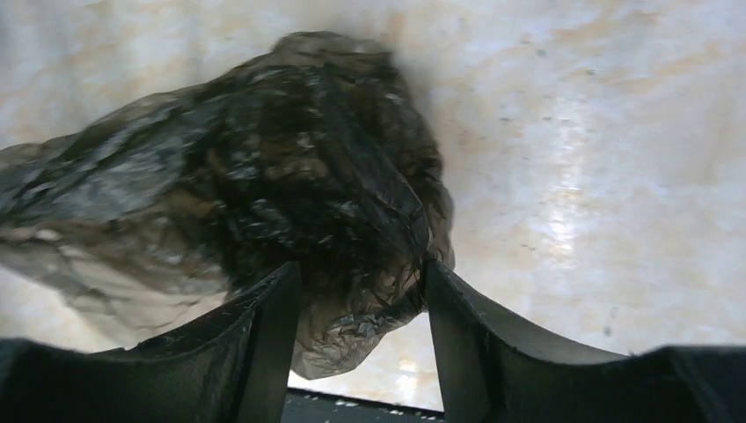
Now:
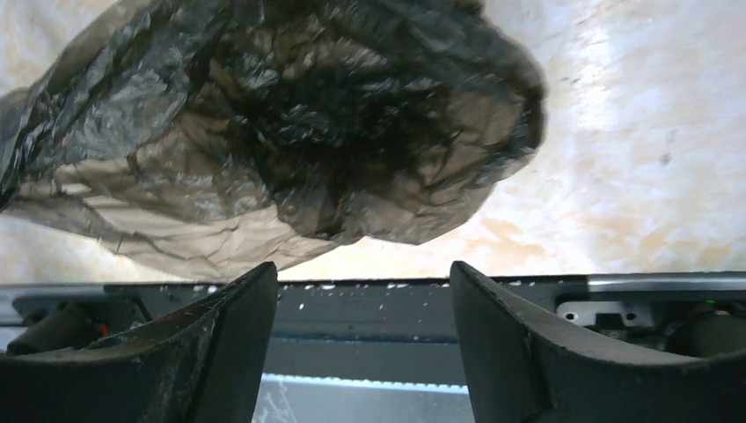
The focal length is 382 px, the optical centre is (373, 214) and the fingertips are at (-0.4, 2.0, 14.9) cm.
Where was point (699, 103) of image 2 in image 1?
[637, 289]
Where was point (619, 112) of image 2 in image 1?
[569, 282]
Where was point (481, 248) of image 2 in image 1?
[433, 381]
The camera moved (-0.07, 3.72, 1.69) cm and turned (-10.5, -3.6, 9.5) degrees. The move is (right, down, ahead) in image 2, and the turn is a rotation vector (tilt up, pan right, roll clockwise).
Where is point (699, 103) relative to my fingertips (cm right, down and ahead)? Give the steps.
In image 1: (637, 289)
Lens distortion: small
With the camera's turn undone = (637, 289) rotated by (10.5, 3.6, -9.5) degrees = (675, 172)
Disparity in y = 172 - 103 = 69 px
Pixels from centre = 172 - 214 = -42 px
Depth = (focal length * move down - pixels from centre * move ahead) / disparity = (382 * 3.72 - (-42) * 1.69) / 69 = (1421.04 - (-70.98)) / 69 = 1492.02 / 69 = 21.6 cm
Right of the camera: about 18.8 cm
Down from the camera: about -6.3 cm
Offset = (right, down, depth) - fingertips = (18.8, -6.3, 21.6) - (-0.4, 2.0, 14.9) = (19.2, -8.3, 6.7) cm
If I closed now, would that point be between the fingertips? no
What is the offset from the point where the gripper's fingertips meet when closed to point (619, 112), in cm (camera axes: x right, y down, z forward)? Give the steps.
In image 1: (569, 282)
Lens distortion: small
With the camera's turn undone = (569, 282) rotated by (10.5, 3.6, -9.5) degrees = (602, 177)
Disparity in y = 177 - 112 = 65 px
Pixels from centre = 177 - 214 = -37 px
Depth = (focal length * move down - pixels from centre * move ahead) / disparity = (382 * 3.72 - (-37) * 1.69) / 65 = (1421.04 - (-62.53)) / 65 = 1483.57 / 65 = 22.8 cm
Right of the camera: about 14.9 cm
Down from the camera: about -6.1 cm
Offset = (right, down, depth) - fingertips = (14.9, -6.1, 22.8) - (-0.4, 2.0, 14.9) = (15.3, -8.1, 7.9) cm
If I closed now, would that point be between the fingertips? no
